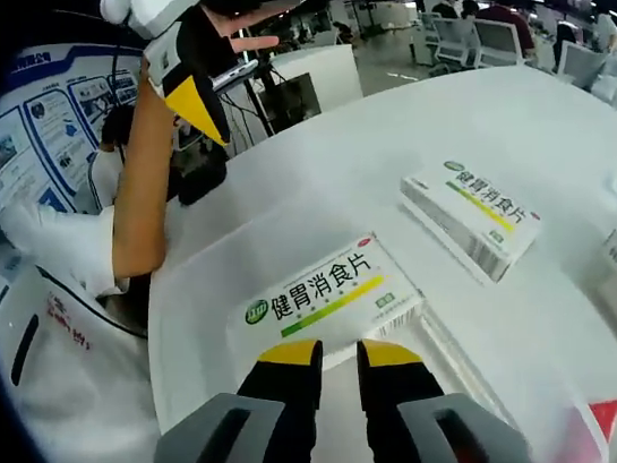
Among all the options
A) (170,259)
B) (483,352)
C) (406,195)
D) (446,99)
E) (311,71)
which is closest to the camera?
(483,352)

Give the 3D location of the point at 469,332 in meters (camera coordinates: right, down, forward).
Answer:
(0.104, 0.067, 0.122)

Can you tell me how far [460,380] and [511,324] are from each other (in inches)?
2.11

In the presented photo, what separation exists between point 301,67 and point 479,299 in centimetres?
183.5

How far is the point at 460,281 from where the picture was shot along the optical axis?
148mm

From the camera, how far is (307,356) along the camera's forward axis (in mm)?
92

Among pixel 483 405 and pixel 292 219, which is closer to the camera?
pixel 483 405

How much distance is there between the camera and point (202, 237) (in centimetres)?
29.5

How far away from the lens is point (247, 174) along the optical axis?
361 mm

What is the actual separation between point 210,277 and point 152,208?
0.11 metres

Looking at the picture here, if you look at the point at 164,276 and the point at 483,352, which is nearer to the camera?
the point at 483,352

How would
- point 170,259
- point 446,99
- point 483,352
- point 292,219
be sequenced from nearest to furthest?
point 483,352, point 292,219, point 170,259, point 446,99

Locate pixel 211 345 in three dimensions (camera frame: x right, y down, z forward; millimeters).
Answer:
(-90, 101, 186)

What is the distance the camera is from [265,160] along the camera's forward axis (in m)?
0.37

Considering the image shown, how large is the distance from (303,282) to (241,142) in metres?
1.64

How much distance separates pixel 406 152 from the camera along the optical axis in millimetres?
266

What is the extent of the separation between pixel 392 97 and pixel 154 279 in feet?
1.68

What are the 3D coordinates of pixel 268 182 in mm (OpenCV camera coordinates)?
(-54, -66, 320)

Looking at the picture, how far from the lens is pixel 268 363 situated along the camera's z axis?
0.279 ft

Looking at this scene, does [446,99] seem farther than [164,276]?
Yes

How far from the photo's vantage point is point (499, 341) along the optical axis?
108 millimetres

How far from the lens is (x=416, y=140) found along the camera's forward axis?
0.28 m

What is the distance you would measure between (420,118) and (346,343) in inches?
13.50
